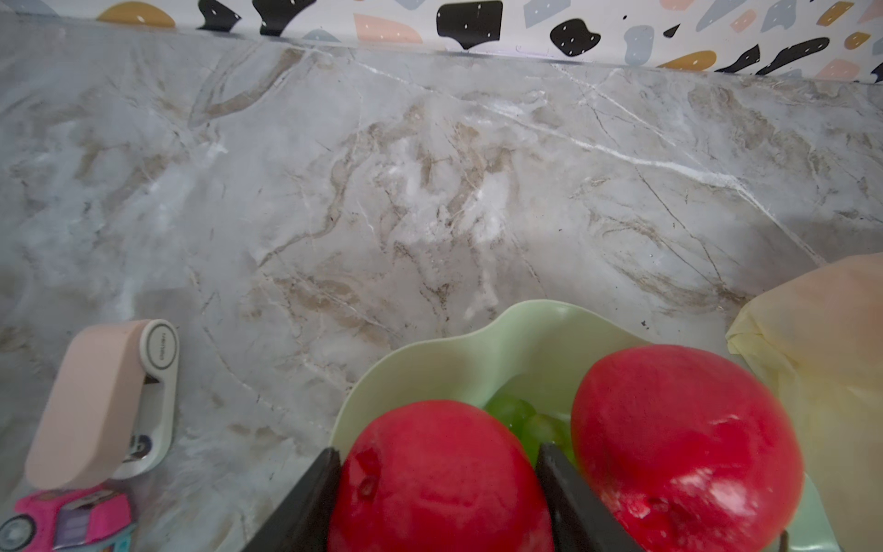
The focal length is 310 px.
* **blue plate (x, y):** no blue plate in view
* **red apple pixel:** (x=440, y=481)
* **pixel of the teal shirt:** no teal shirt in view
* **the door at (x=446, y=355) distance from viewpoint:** no door visible
